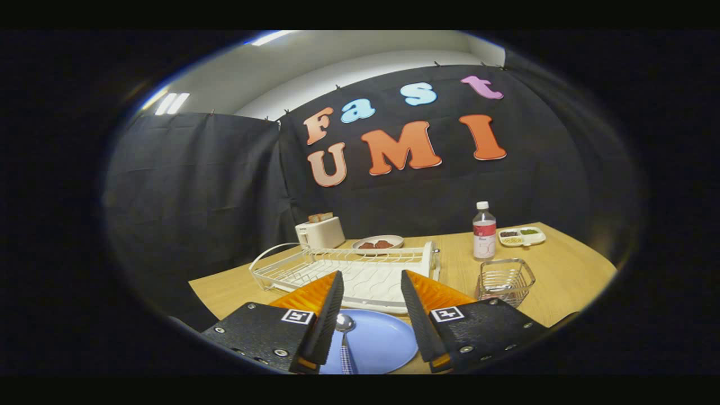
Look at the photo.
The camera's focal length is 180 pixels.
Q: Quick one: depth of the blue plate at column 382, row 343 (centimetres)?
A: Maybe 18.7 cm.
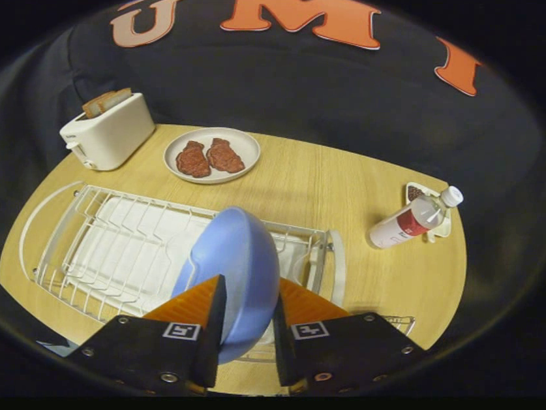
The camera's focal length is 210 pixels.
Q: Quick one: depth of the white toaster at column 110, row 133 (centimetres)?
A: Maybe 30.9 cm.
